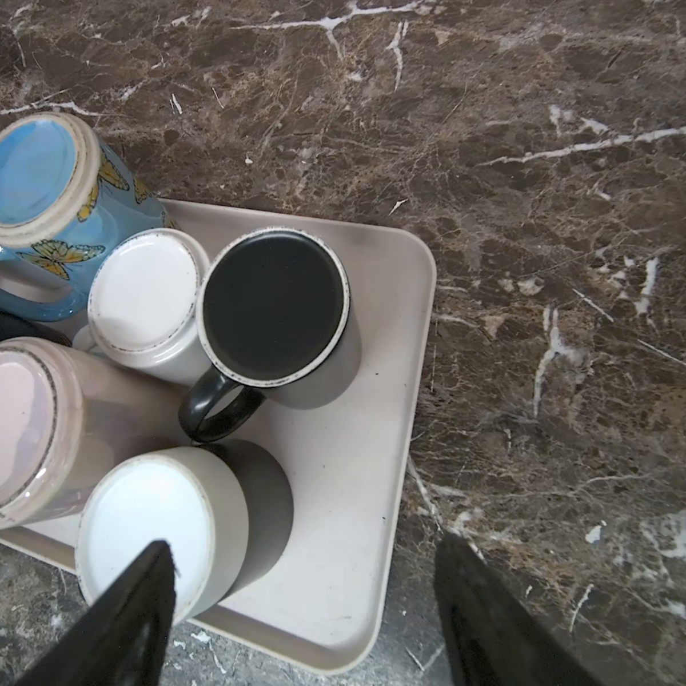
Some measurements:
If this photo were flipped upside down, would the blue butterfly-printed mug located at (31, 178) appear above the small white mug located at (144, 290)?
No
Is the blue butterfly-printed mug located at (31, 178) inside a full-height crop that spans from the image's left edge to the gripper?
Yes
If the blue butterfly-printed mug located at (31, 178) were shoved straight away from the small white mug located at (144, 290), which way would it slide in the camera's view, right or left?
Left
